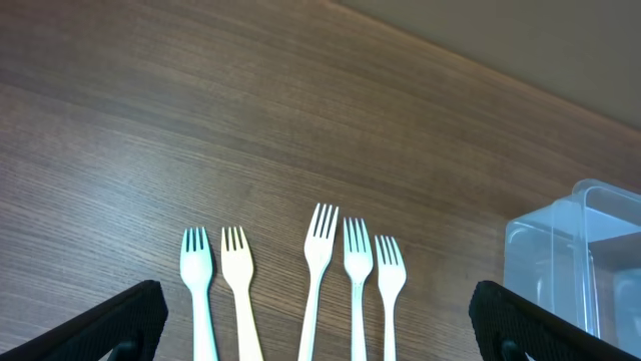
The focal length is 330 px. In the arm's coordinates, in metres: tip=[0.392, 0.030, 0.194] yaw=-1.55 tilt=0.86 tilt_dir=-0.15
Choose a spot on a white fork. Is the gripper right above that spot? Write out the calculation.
White fork: at (318, 241)
Going straight down, the gripper lands at: (271, 306)
Gap right in the image ≈ 0.040 m
Gap up in the image ≈ 0.059 m
Image right, in the arm's axes = (cos(yaw), sin(yaw)) = (cos(-1.55), sin(-1.55)) = (0.021, -1.000)
Image up, in the arm's axes = (-sin(yaw), cos(yaw)) = (1.000, 0.021)
Move = gap right * image right + gap up * image up = 0.040 * (0.021, -1.000) + 0.059 * (1.000, 0.021) = (0.060, -0.039) m
New position = tip + move = (0.392, 0.030) + (0.060, -0.039) = (0.452, -0.009) m
Length of the move = sqrt(0.060^2 + (-0.039)^2) = 0.072 m
Lined up (within 0.02 m)? 0.072 >= 0.02, so no
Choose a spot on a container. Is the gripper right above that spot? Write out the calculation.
Container: at (573, 242)
Going straight down, the gripper lands at: (271, 306)
Gap right in the image ≈ 0.239 m
Gap up in the image ≈ 0.052 m
Image right, in the arm's axes = (cos(yaw), sin(yaw)) = (cos(-1.55), sin(-1.55)) = (0.021, -1.000)
Image up, in the arm's axes = (-sin(yaw), cos(yaw)) = (1.000, 0.021)
Move = gap right * image right + gap up * image up = 0.239 * (0.021, -1.000) + 0.052 * (1.000, 0.021) = (0.057, -0.238) m
New position = tip + move = (0.392, 0.030) + (0.057, -0.238) = (0.449, -0.208) m
Length of the move = sqrt(0.057^2 + (-0.238)^2) = 0.245 m
Lined up (within 0.02 m)? 0.245 >= 0.02, so no
